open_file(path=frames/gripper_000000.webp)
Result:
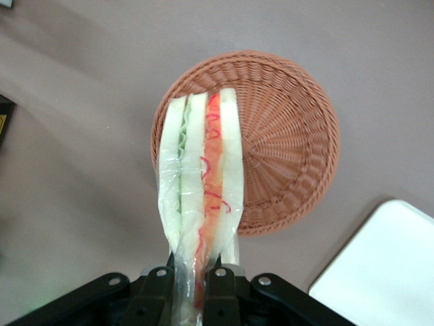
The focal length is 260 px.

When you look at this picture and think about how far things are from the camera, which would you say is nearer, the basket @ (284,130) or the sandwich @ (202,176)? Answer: the sandwich
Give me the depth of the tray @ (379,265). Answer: 49.7 cm
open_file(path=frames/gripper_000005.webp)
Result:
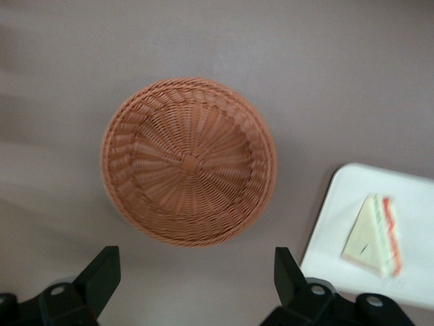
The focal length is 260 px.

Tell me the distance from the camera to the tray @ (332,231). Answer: 52.7 cm
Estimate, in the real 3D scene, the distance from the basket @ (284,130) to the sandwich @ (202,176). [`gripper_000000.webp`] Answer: 32.1 cm
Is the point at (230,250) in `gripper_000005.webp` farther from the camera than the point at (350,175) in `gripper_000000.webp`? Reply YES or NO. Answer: YES
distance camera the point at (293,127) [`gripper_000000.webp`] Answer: 43.5 cm
